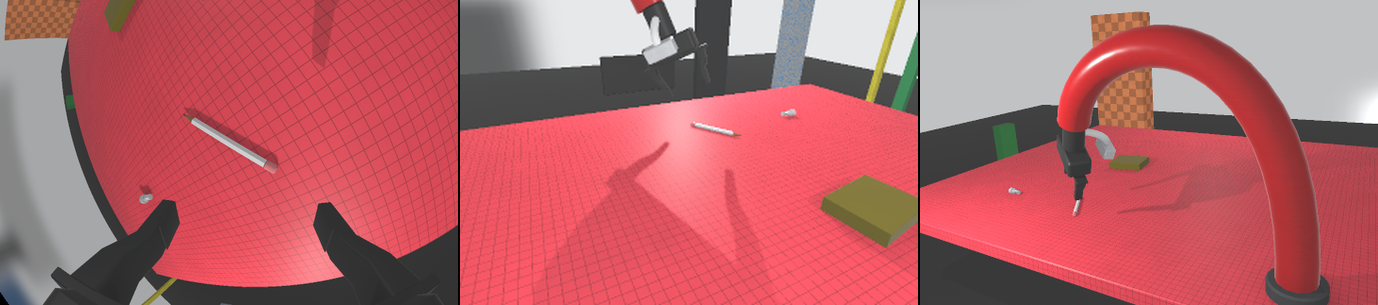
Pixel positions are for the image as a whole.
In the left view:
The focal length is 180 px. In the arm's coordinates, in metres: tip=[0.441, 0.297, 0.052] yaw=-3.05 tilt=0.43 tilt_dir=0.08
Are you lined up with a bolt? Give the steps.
Bolt: pixel (146, 198)
Where the gripper would land: (284, 166)
Gap right in the picture ~ -0.210 m
Gap up in the picture ~ -0.099 m
Picture right, in the arm's axes = (cos(yaw), sin(yaw)) = (cos(-3.05), sin(-3.05)) = (-0.996, -0.091)
Picture up, in the arm's axes = (-sin(yaw), cos(yaw)) = (0.091, -0.996)
Move = gap right * picture right + gap up * picture up = -0.210 * (-0.996, -0.091) + (-0.099) * (0.091, -0.996) = (0.200, 0.118) m
Target = tip + move = (0.441, 0.297) + (0.200, 0.118) = (0.641, 0.415) m
Length of the move = sqrt(0.200**2 + 0.118**2) = 0.232 m
Lined up (within 0.02 m)? 0.232 >= 0.02, so no
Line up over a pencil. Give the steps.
Pencil: pixel (233, 145)
Where the gripper would land: (284, 166)
Gap right in the picture ~ -0.046 m
Gap up in the picture ~ 0.015 m
Picture right, in the arm's axes = (cos(yaw), sin(yaw)) = (cos(-3.05), sin(-3.05)) = (-0.996, -0.091)
Picture up, in the arm's axes = (-sin(yaw), cos(yaw)) = (0.091, -0.996)
Move = gap right * picture right + gap up * picture up = -0.046 * (-0.996, -0.091) + 0.015 * (0.091, -0.996) = (0.047, -0.011) m
Target = tip + move = (0.441, 0.297) + (0.047, -0.011) = (0.488, 0.286) m
Length of the move = sqrt(0.047**2 + (-0.011)**2) = 0.048 m
Already lined up (within 0.02 m)? 0.048 >= 0.02, so no
